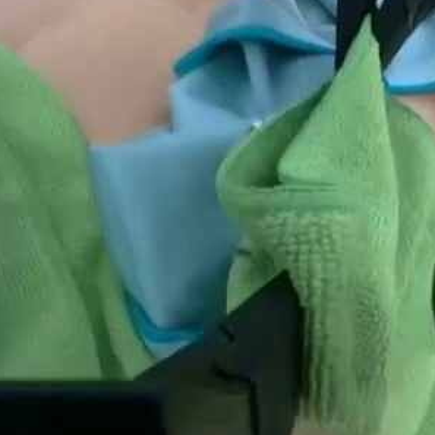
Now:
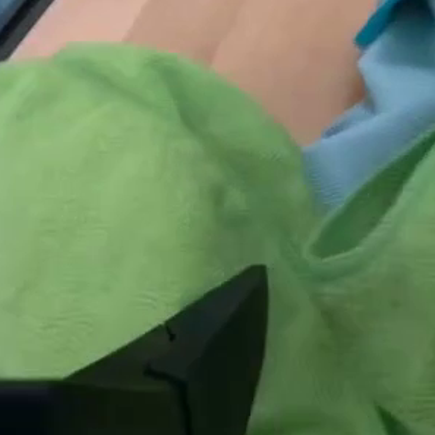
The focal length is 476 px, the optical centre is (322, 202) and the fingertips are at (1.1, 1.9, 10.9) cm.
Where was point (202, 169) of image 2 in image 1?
out of view
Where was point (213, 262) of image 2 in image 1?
out of view
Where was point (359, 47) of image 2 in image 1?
[175, 74]
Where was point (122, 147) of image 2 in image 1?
out of view
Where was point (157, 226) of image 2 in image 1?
out of view
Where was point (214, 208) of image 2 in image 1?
out of view
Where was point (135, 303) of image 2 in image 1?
out of view
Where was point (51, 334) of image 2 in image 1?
out of view
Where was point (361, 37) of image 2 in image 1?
[178, 65]
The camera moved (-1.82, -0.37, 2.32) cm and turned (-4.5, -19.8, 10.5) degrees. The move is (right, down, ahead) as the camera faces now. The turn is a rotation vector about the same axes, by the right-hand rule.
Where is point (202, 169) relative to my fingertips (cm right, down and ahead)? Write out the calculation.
Same point in image 1: out of view, so can't triangulate
Depth ~ 17.2 cm
Right of the camera = (x - centre x) * depth / focal length = (202 - 322) * 17.2 / 476 = -4.3 cm
Down from the camera = (y - centre y) * depth / focal length = (169 - 202) * 17.2 / 476 = -1.2 cm
Offset = (right, down, depth) - fingertips = (-4.3, -1.2, 17.2) - (1.1, 1.9, 10.9) = (-5.4, -3.1, 6.3) cm
If I closed now, would that point be between the fingertips? no
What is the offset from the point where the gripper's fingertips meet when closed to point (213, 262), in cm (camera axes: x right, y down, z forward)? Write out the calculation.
Same point in image 1: out of view, so can't triangulate
Depth ~ 14.4 cm
Right of the camera = (x - centre x) * depth / focal length = (213 - 322) * 14.4 / 476 = -3.3 cm
Down from the camera = (y - centre y) * depth / focal length = (262 - 202) * 14.4 / 476 = 1.8 cm
Offset = (right, down, depth) - fingertips = (-3.3, 1.8, 14.4) - (1.1, 1.9, 10.9) = (-4.4, -0.1, 3.5) cm
If I closed now, would that point be between the fingertips? no
